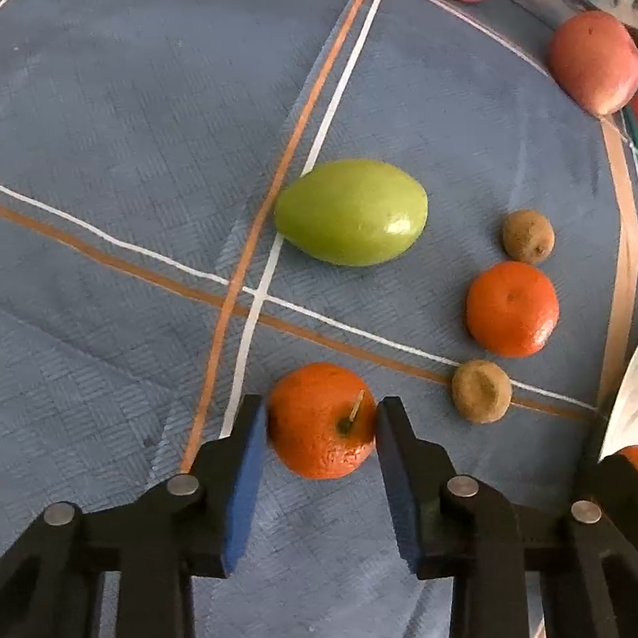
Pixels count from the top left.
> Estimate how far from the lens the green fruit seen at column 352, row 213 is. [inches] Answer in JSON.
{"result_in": 5.1}
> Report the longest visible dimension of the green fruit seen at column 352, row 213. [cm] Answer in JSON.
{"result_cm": 5.1}
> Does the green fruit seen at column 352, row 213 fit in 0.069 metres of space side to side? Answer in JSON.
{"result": true}
